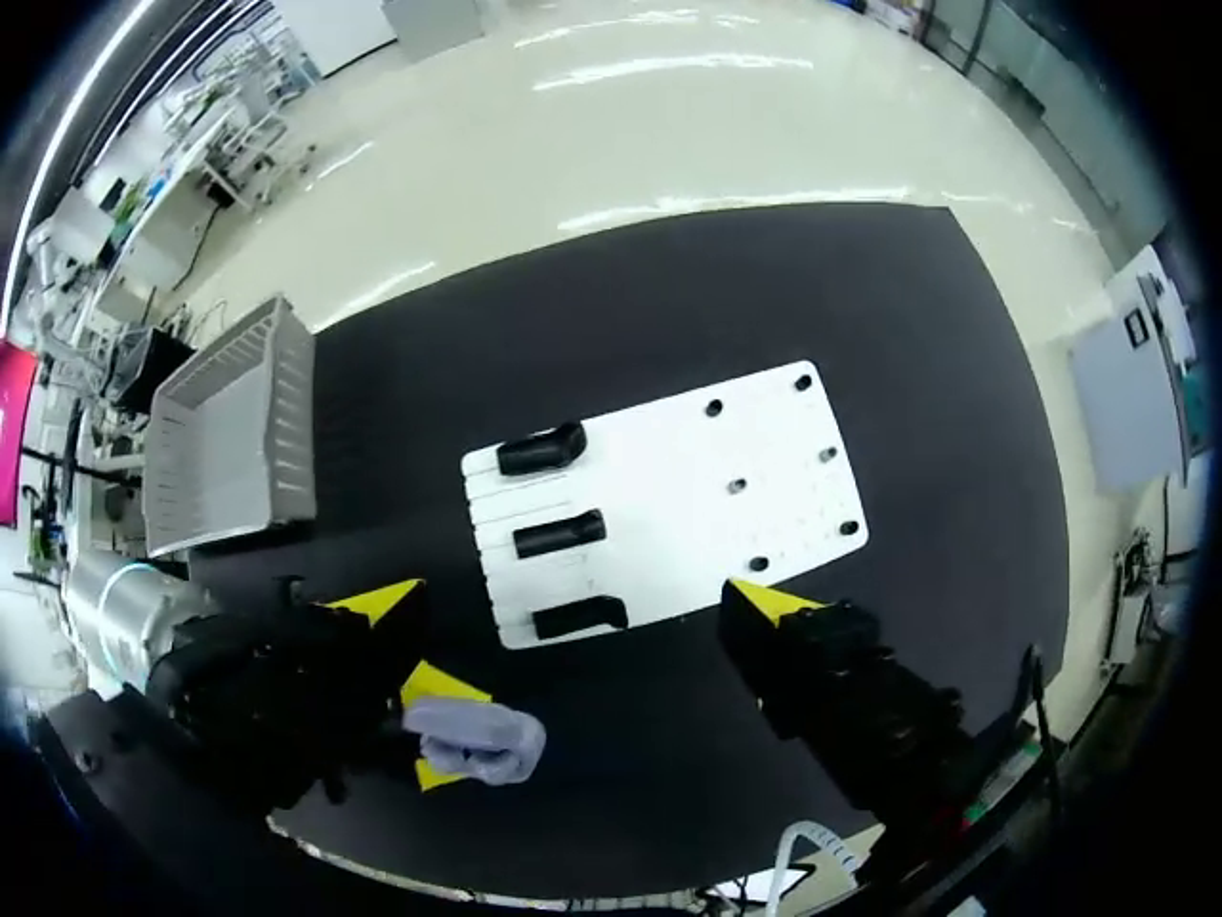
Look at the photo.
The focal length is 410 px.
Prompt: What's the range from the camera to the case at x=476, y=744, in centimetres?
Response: 10.8

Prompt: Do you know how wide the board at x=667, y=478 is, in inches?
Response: 6.3

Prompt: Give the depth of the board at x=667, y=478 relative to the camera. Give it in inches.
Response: 11.4

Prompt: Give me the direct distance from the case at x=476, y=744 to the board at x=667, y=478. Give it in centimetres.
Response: 22.1

